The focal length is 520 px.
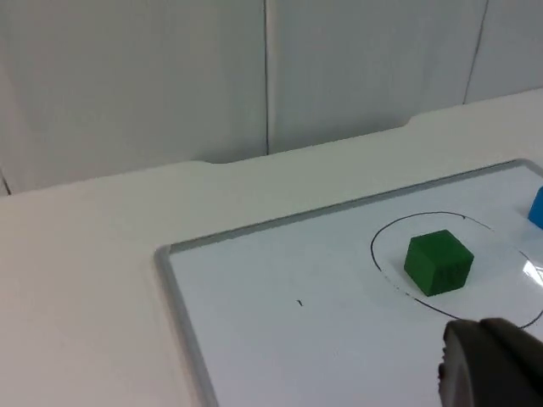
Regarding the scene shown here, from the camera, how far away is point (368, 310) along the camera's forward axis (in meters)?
0.567

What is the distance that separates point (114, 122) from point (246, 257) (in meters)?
0.296

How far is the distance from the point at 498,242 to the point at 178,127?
48.2 cm

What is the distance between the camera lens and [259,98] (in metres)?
0.823

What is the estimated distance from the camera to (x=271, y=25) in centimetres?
75.7

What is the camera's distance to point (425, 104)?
964 mm

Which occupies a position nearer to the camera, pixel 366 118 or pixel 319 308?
pixel 319 308

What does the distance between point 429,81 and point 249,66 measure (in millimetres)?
348

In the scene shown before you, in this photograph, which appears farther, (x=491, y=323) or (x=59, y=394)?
(x=59, y=394)

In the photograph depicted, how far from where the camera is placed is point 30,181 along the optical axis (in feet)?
2.494

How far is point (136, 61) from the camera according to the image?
2.338 ft

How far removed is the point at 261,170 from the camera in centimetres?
80.3

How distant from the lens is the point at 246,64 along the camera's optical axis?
0.779 m

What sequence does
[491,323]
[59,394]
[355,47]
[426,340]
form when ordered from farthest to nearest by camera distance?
1. [355,47]
2. [426,340]
3. [59,394]
4. [491,323]

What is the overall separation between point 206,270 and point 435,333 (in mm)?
264

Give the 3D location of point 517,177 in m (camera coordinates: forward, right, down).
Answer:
(0.782, 0.362, -0.052)

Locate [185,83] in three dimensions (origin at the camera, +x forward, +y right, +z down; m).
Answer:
(0.760, -0.130, -0.188)

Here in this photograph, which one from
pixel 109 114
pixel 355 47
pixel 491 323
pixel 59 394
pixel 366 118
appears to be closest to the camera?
pixel 491 323

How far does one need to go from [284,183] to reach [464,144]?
1.063 feet

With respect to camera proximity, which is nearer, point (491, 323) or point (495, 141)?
point (491, 323)

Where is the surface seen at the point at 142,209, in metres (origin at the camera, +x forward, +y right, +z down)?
(0.716, -0.182, -0.004)

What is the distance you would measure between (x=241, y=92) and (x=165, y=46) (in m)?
0.139

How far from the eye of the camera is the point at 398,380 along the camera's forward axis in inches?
19.56
